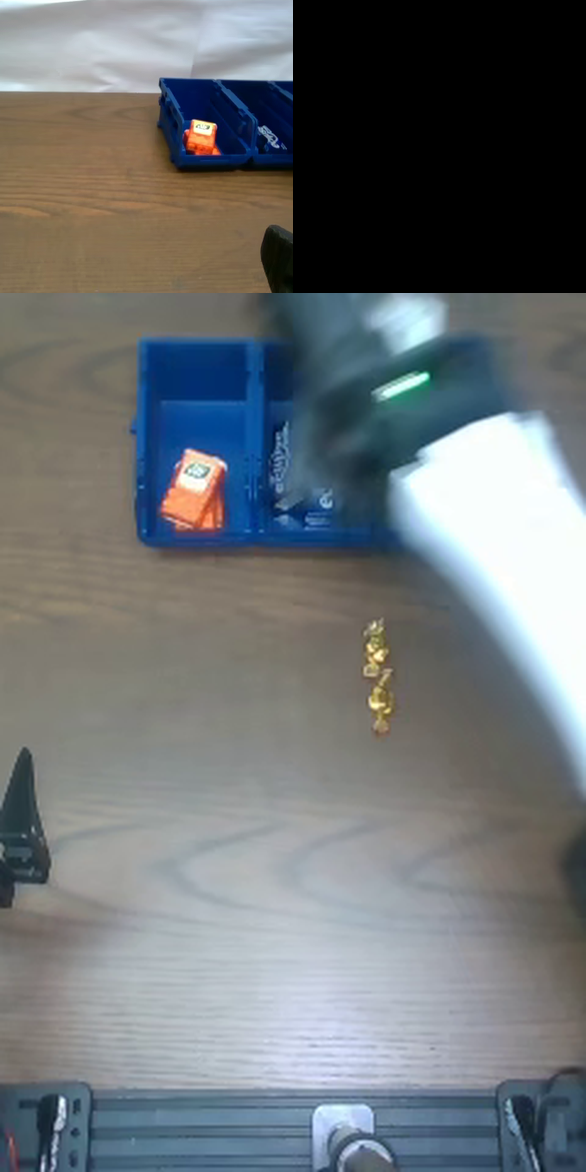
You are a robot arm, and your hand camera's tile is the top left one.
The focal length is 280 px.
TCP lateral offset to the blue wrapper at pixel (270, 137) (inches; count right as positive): 8.0
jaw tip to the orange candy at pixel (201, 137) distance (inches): 12.4
